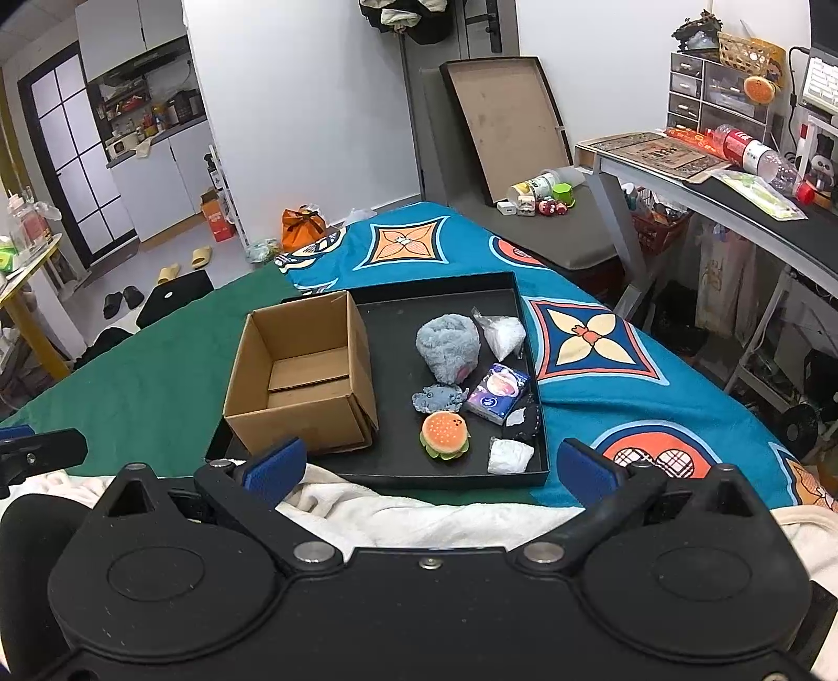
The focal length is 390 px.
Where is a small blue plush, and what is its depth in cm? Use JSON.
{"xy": [438, 399], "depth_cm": 42.9}
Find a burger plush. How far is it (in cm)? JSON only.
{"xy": [444, 435], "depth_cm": 38.6}
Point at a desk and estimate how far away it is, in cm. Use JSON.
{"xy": [723, 210], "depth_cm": 32.5}
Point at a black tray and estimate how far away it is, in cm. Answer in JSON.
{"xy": [398, 309], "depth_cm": 58.4}
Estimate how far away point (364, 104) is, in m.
1.43
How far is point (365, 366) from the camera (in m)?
0.44
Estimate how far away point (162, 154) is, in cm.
183.0
